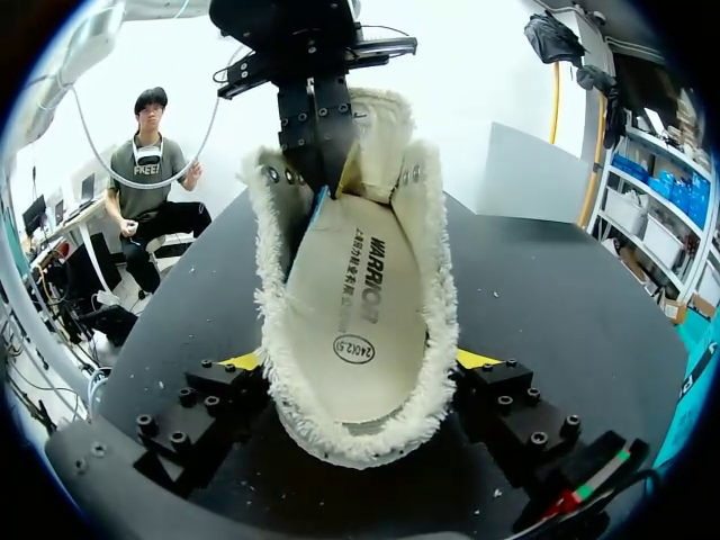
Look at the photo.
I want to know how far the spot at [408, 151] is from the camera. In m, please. 0.123
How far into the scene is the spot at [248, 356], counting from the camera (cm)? 8.7
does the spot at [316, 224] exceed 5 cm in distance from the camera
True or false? True
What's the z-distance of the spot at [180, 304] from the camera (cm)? 14.9
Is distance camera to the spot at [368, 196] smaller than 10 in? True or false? True
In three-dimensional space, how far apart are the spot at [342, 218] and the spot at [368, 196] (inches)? 1.2
